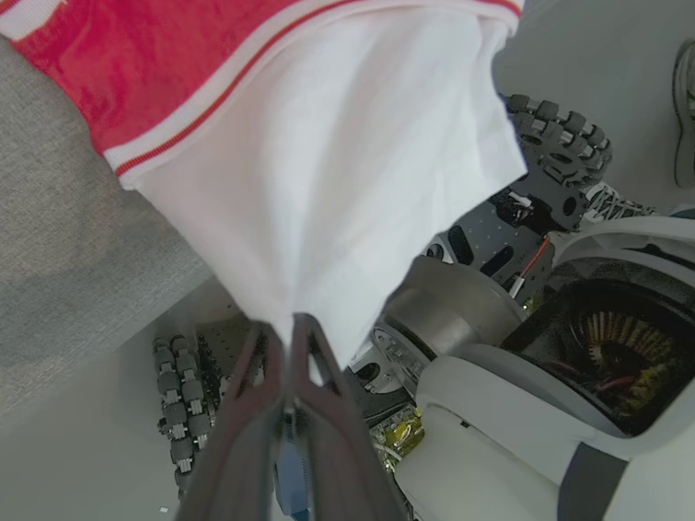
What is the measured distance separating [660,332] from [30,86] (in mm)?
373

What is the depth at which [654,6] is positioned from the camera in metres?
0.809

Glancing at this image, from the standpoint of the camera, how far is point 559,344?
14.01 inches

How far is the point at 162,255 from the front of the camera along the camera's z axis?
22.1 centimetres

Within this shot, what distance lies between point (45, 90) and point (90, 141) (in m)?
0.025

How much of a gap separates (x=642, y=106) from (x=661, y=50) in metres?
0.099

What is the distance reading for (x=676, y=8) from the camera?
842mm

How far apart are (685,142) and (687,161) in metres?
0.038

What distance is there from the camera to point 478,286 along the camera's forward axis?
1.491 ft

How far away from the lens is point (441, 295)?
457 millimetres

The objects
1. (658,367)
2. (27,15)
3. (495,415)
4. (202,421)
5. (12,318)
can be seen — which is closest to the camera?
(27,15)

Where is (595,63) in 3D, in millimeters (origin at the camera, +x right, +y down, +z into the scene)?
(385, -307, 761)

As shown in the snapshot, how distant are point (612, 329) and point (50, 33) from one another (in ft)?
1.209

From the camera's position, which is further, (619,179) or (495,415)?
(619,179)

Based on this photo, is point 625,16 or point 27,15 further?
point 625,16

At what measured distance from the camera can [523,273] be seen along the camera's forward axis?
638mm

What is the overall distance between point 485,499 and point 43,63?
0.318 meters

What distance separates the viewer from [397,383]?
58.7 cm

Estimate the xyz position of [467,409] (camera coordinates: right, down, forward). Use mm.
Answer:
(72, 90, 276)

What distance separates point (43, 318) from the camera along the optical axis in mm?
195

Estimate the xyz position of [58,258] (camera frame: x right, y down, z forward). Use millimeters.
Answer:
(-130, -1, 191)

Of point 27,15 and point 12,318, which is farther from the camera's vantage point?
point 12,318

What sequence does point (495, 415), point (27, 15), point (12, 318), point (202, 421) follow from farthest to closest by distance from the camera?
point (202, 421) → point (495, 415) → point (12, 318) → point (27, 15)
